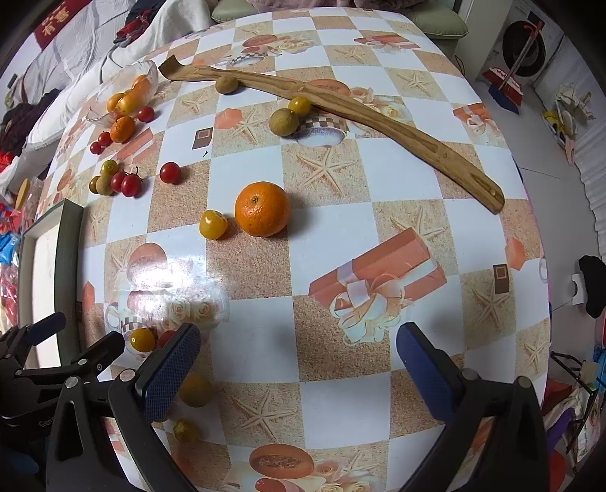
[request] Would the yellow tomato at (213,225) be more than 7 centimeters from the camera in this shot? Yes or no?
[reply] yes
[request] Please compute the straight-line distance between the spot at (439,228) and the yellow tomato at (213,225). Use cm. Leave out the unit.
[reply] 17.5
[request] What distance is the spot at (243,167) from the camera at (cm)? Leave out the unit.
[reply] 18.9
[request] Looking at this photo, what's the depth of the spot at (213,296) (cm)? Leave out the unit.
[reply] 16.5
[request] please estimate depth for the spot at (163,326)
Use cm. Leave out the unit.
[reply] 16.1
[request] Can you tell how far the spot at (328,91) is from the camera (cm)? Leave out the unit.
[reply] 19.5
